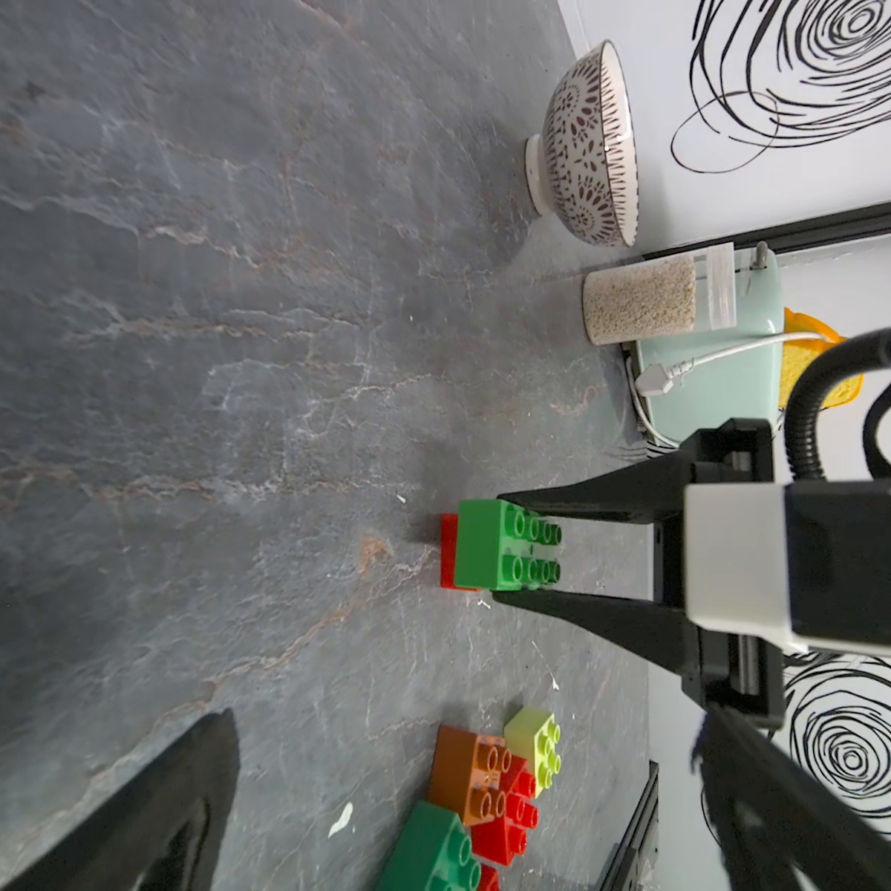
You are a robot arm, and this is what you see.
In order to align with the green brick at [506, 543], should the arm translate left or right? Right
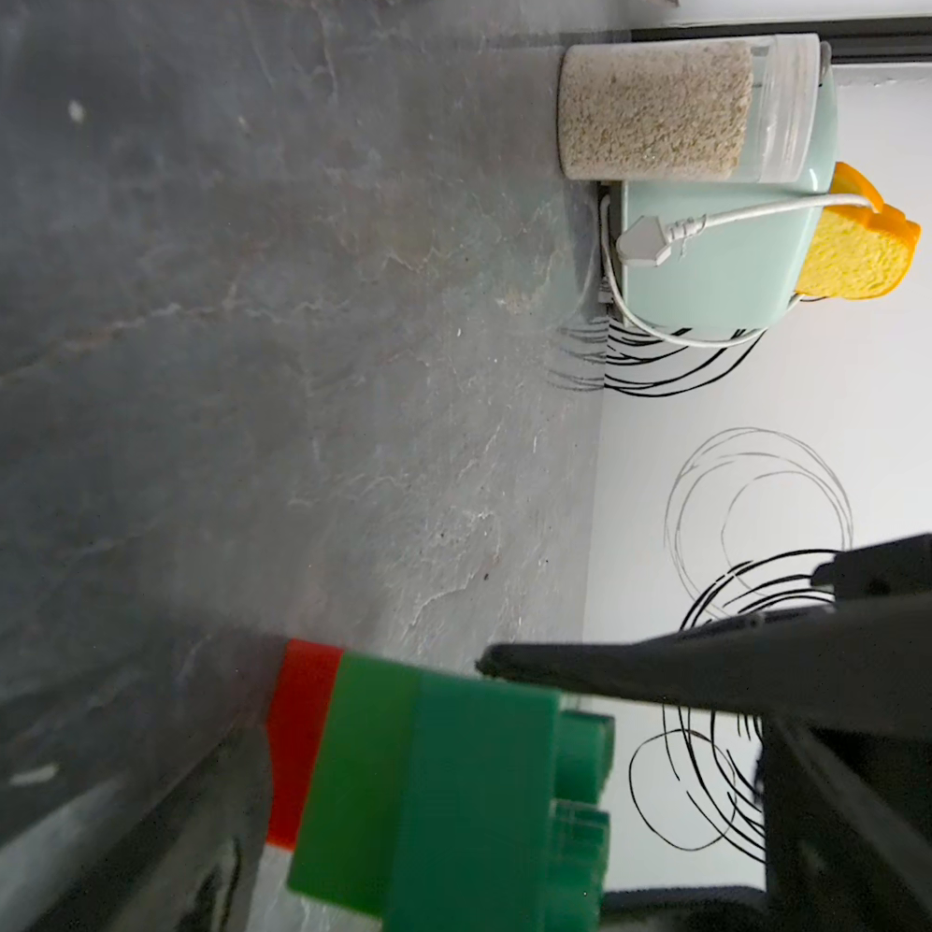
In order to align with the jar, should the arm translate left or right? Right
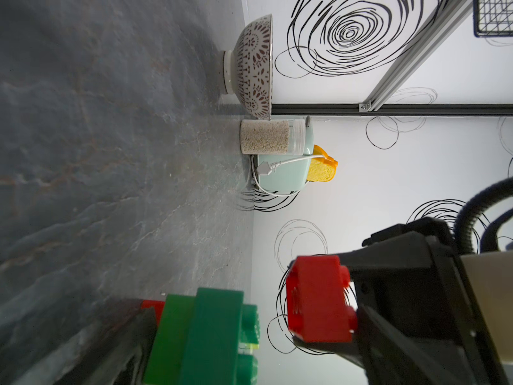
In order to align with the green brick at [162, 372], should the arm translate left or right? Left
